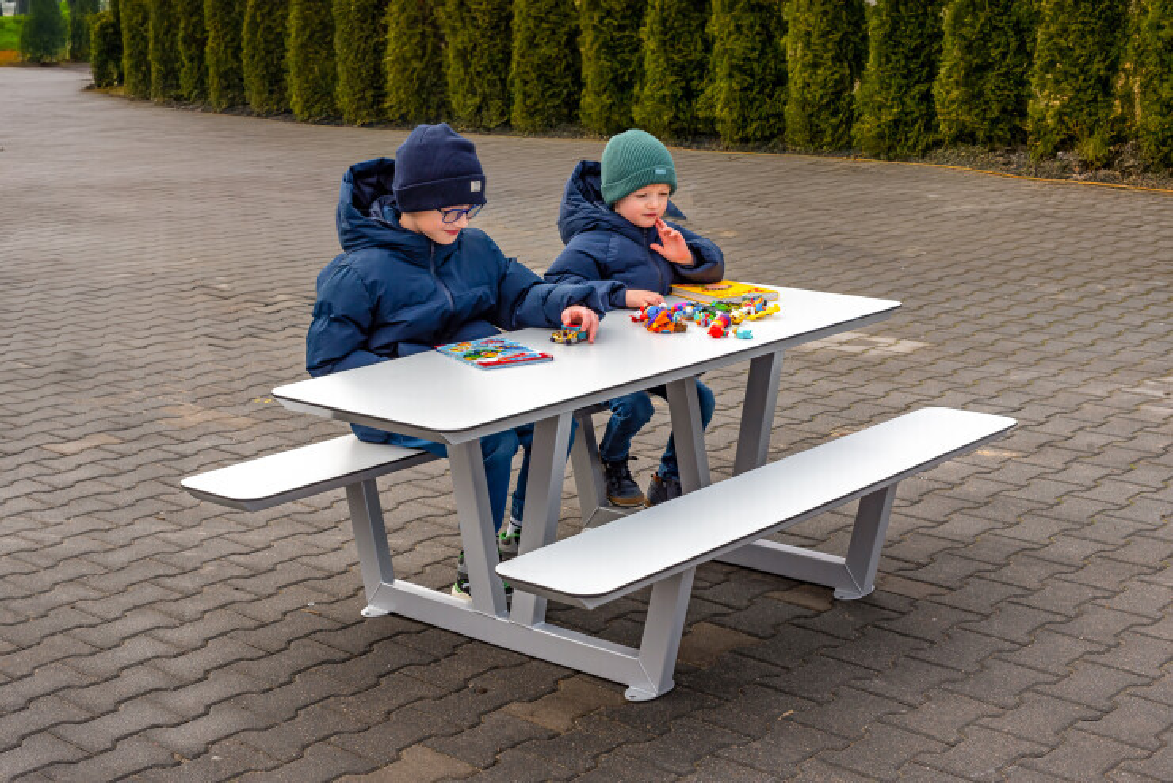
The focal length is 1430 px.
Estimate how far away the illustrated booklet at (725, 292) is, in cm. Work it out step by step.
Edge pixels: (671, 294), (776, 290)
True size ≈ 36.6 cm
Size in the image = √((776 - 671)² + (294 - 290)²) = 105 px
Depth = focal length · true size / size in the image = 1430 · 36.6 / 105 = 498.5 cm
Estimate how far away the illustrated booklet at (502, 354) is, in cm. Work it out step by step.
Edge pixels: (436, 347), (552, 359)
True size ≈ 34.1 cm
Size in the image = √((552 - 436)² + (359 - 347)²) = 117 px
Depth = focal length · true size / size in the image = 1430 · 34.1 / 117 = 416.8 cm
